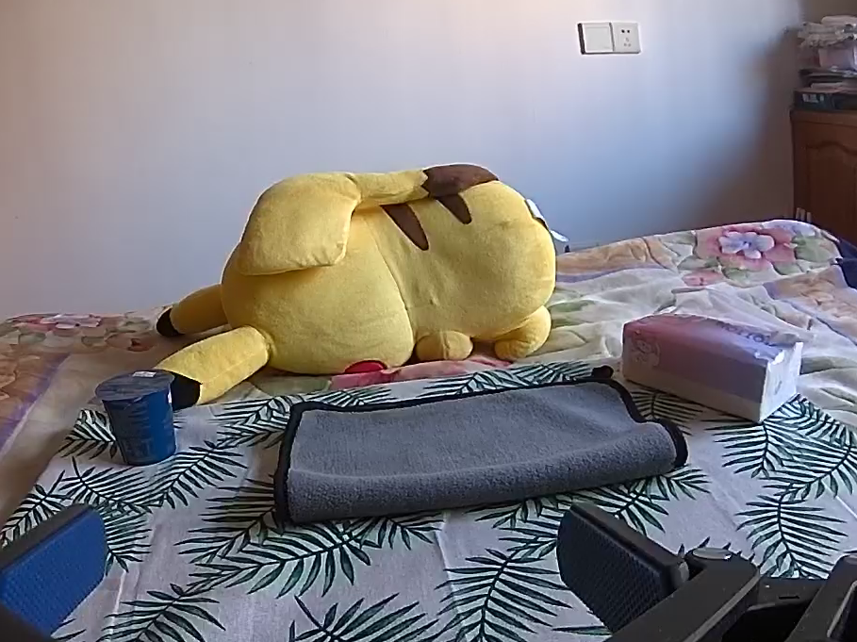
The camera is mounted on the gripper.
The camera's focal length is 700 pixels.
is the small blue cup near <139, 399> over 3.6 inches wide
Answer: nope
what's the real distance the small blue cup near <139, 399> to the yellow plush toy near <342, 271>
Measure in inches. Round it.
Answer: 11
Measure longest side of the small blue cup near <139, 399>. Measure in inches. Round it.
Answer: 3
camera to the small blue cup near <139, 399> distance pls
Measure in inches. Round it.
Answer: 22
